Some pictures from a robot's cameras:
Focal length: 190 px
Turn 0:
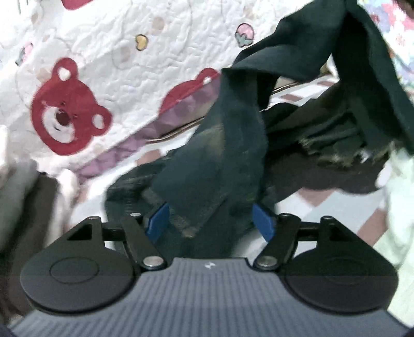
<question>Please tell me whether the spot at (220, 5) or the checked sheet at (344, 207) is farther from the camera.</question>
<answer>The spot at (220, 5)</answer>
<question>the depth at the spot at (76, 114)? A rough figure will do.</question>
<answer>Around 40 centimetres</answer>
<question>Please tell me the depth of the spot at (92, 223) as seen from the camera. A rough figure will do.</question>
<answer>Around 8 centimetres</answer>
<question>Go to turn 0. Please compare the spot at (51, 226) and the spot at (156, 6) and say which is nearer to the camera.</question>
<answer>The spot at (51, 226)</answer>
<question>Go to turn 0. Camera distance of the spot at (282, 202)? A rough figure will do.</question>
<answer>Around 25 centimetres</answer>
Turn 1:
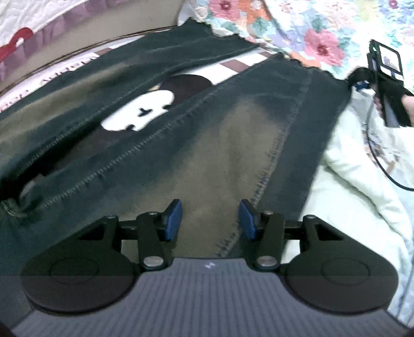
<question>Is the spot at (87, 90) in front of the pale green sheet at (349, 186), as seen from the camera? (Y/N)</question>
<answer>N</answer>
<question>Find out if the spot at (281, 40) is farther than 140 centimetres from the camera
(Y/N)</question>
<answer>N</answer>
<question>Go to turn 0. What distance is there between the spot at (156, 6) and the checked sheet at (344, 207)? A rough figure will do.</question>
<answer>Around 53 centimetres</answer>
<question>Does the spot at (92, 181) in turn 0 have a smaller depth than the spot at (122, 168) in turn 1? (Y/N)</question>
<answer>N</answer>
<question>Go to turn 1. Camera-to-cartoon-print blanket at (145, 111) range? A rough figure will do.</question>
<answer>Around 25 centimetres</answer>
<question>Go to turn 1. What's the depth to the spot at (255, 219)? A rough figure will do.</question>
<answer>Around 10 centimetres</answer>
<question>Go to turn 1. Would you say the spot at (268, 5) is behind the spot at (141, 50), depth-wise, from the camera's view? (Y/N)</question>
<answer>Y</answer>
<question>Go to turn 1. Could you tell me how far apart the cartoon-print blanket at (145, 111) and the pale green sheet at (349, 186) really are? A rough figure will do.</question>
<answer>Around 30 centimetres</answer>
